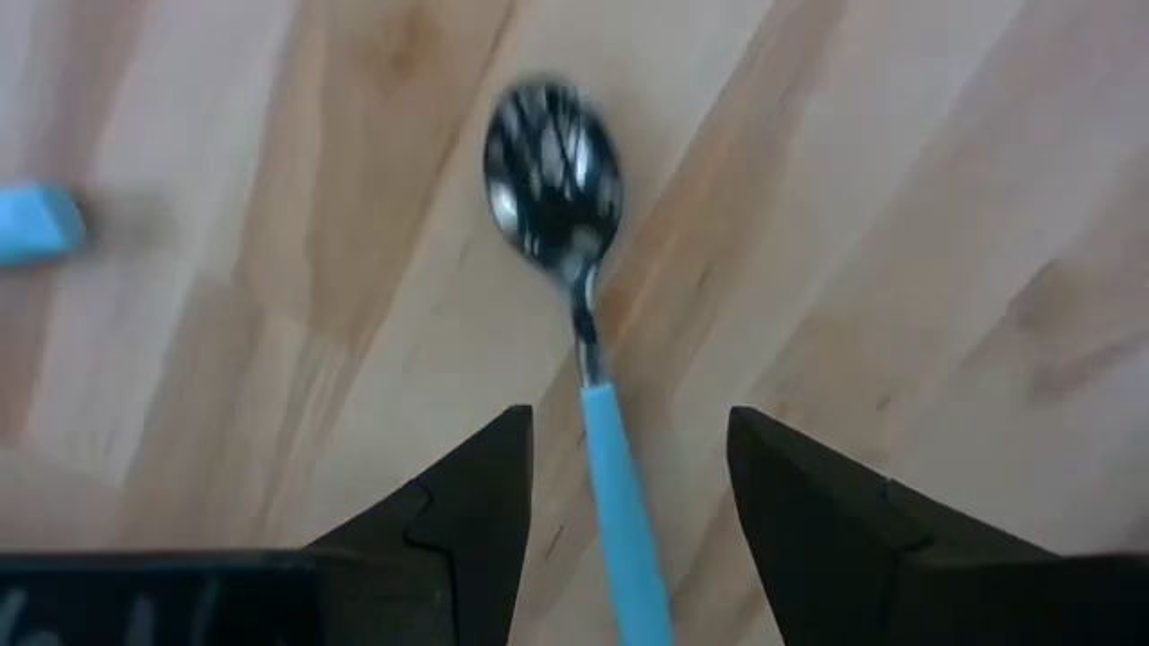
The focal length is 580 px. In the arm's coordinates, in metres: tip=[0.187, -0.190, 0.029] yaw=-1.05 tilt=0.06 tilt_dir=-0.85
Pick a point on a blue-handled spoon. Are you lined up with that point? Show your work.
Blue-handled spoon: pixel (580, 323)
Going straight down, the gripper lands at: (611, 353)
Gap right in the image ~ -0.008 m
Gap up in the image ~ 0.010 m
Image right, in the arm's axes = (cos(yaw), sin(yaw)) = (cos(-1.05), sin(-1.05)) = (0.498, -0.867)
Image up, in the arm's axes = (-sin(yaw), cos(yaw)) = (0.867, 0.498)
Move = gap right * image right + gap up * image up = -0.008 * (0.498, -0.867) + 0.010 * (0.867, 0.498) = (0.005, 0.012) m
Goal = tip + move = (0.187, -0.190) + (0.005, 0.012) = (0.192, -0.178) m
Length of the move = sqrt(0.005**2 + 0.012**2) = 0.013 m
Lined up (within 0.02 m)? 0.013 < 0.02, so yes
